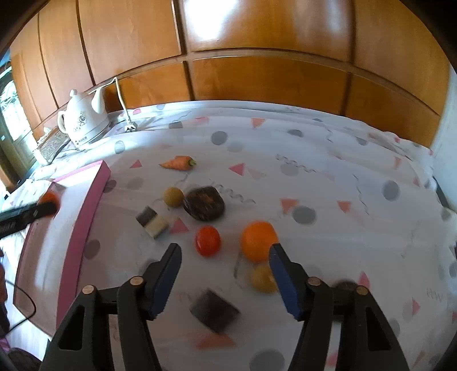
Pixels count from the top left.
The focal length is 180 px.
(1) Rebuilding this photo as paper cutout layers, should the red tomato at (207, 237) be placed in front of the carrot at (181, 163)?
Solution: yes
(2) A person stands in front of the camera, facing it. Which of their hands, right or left, is farther from the cloth at (346, 195)?
Solution: right
(3) If this photo were rotated 90 degrees clockwise, would the cloth at (346, 195) end up nearer the top or bottom?
Solution: bottom
